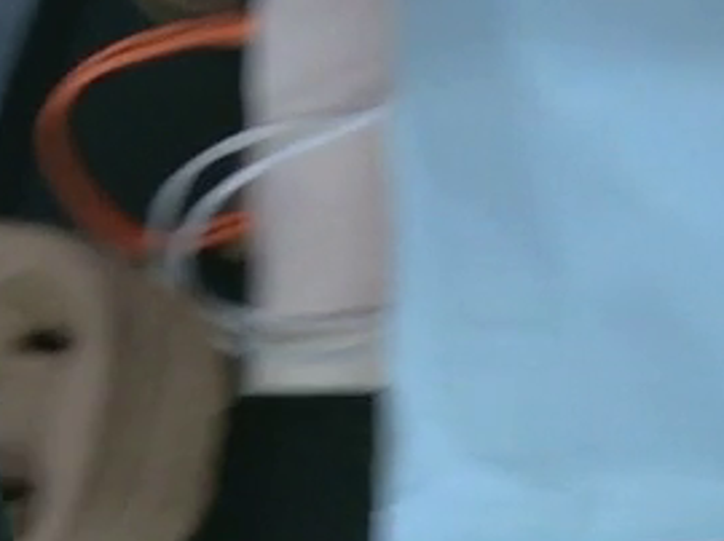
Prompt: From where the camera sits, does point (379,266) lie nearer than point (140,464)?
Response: no

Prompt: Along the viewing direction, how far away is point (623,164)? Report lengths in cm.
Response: around 33 centimeters

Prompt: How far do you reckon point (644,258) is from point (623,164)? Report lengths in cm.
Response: around 3 centimeters

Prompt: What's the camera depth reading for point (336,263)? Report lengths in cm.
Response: around 38 centimeters

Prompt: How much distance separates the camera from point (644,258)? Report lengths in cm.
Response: around 33 centimeters

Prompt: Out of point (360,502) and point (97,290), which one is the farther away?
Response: point (360,502)

